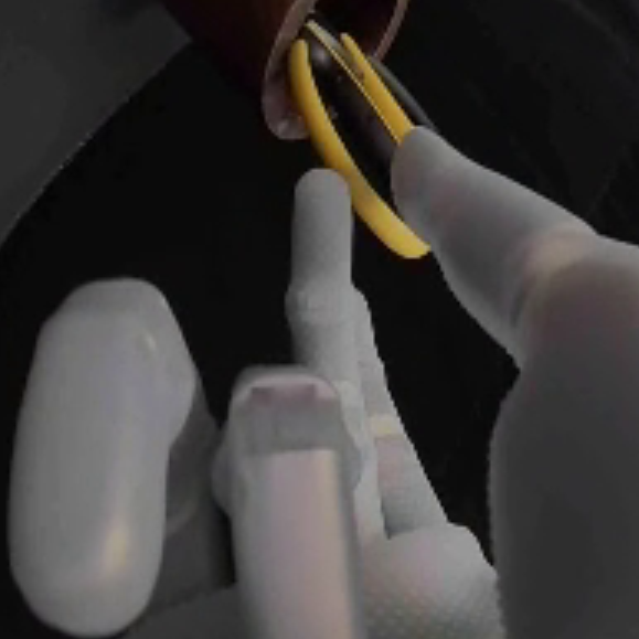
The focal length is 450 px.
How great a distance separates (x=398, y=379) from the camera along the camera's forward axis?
0.507 metres

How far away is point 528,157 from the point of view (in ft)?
2.070

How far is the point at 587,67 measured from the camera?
68.2cm

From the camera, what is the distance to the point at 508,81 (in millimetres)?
654

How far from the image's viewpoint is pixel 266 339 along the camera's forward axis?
20.19 inches

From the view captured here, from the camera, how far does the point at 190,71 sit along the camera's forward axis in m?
0.574

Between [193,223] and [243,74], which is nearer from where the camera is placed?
[243,74]

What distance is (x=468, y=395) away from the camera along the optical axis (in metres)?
0.506

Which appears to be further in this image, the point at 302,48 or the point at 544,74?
the point at 544,74

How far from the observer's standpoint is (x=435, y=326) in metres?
0.522

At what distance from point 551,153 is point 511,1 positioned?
0.880 feet

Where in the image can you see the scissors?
(365, 144)

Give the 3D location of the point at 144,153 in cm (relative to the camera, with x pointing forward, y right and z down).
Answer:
(54.5, -22.7, -16.1)

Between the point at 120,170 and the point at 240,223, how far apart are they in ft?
0.535

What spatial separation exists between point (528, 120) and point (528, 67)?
95mm

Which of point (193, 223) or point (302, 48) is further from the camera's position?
point (193, 223)

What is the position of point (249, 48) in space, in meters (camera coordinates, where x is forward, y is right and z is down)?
(0.156, -0.029, -0.078)

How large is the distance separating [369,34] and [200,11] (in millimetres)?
79
